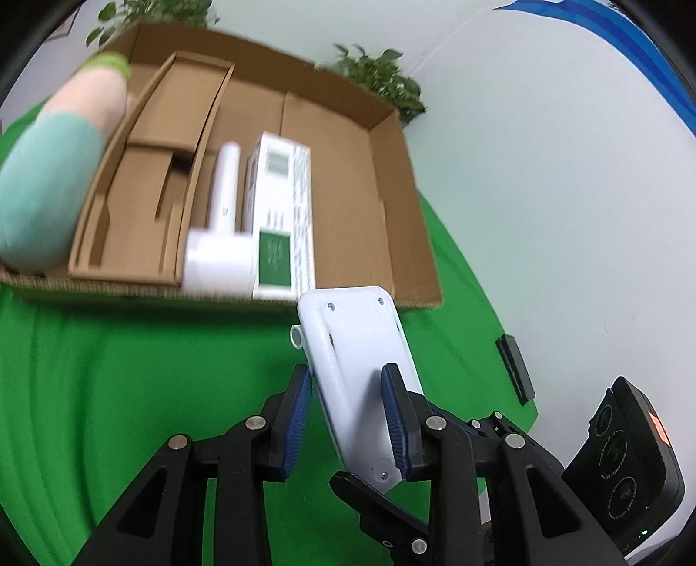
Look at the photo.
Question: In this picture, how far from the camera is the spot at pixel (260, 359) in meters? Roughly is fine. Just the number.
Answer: 0.22

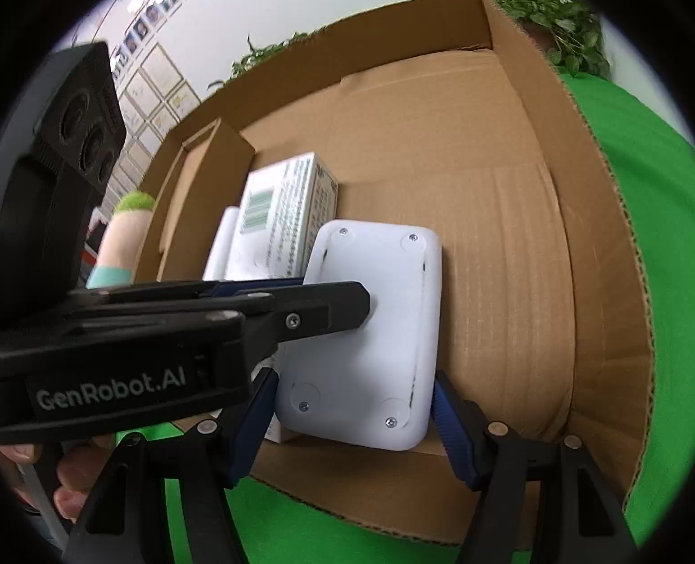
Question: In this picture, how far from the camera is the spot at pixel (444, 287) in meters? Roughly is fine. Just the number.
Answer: 0.15

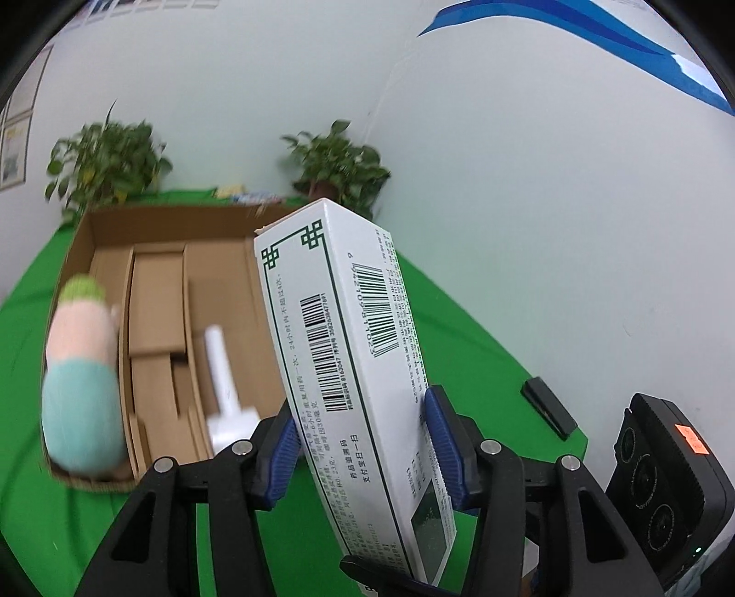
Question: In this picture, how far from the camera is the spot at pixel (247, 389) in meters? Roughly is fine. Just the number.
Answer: 0.32

